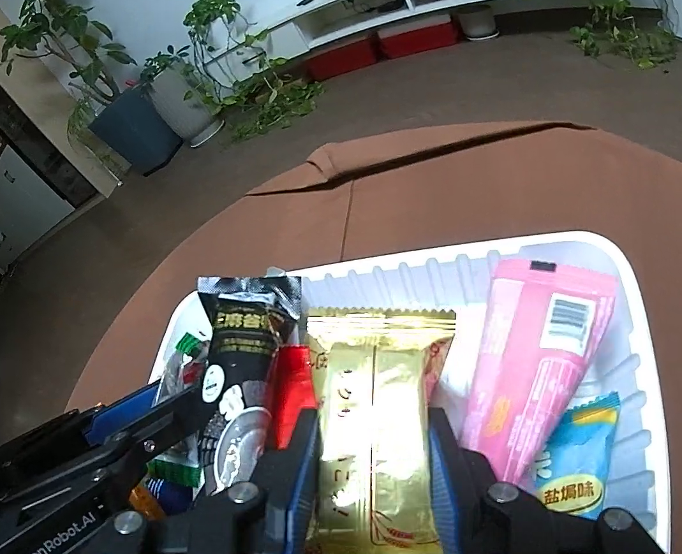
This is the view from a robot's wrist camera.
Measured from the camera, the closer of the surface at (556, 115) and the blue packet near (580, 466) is the blue packet near (580, 466).
